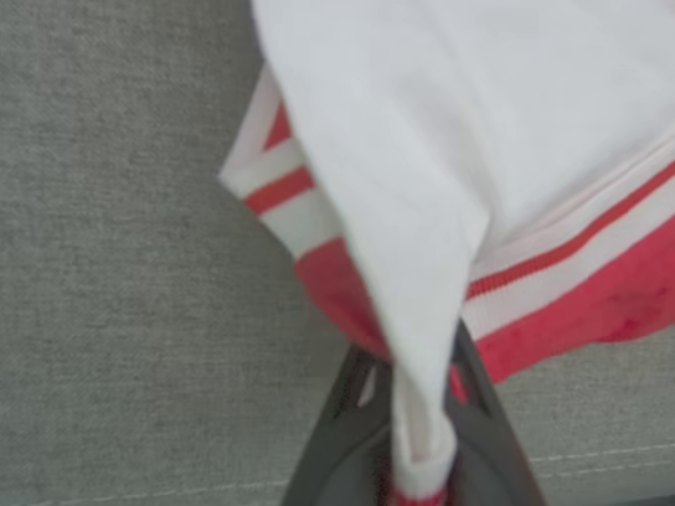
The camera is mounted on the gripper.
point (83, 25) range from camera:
13.3 cm
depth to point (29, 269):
12.8 cm
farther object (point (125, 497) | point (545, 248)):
point (125, 497)
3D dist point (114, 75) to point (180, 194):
2.8 cm
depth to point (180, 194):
13.6 cm
